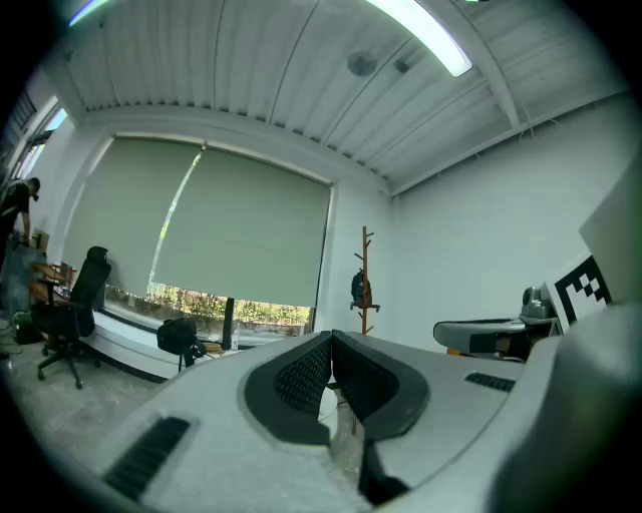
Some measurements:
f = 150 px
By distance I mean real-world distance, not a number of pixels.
The distance from the spot at (431, 150) to the spot at (194, 224) is 2.9 m.
Measured in 3D, the distance from the spot at (333, 292) to the spot at (340, 261) is 0.3 m.
The spot at (342, 294) sits 1.6 m from the camera.
The camera's distance to the spot at (194, 224) comes out to 1.2 m.
The distance from the camera to the spot at (431, 150) is 1.5 m.
